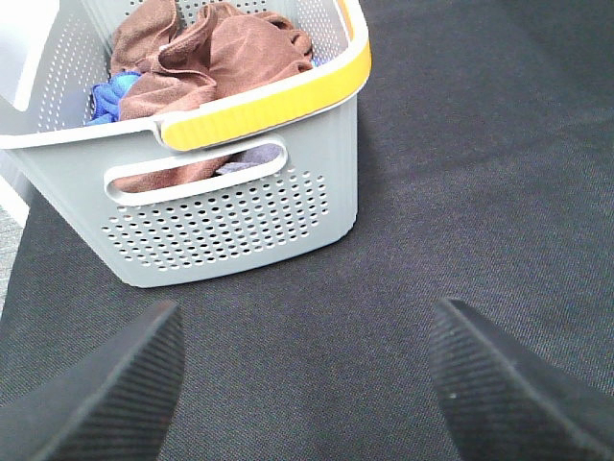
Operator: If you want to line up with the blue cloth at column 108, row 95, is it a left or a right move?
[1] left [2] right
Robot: [1] left
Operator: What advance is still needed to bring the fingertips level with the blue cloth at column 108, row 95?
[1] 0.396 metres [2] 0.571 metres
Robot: [1] 0.396 metres
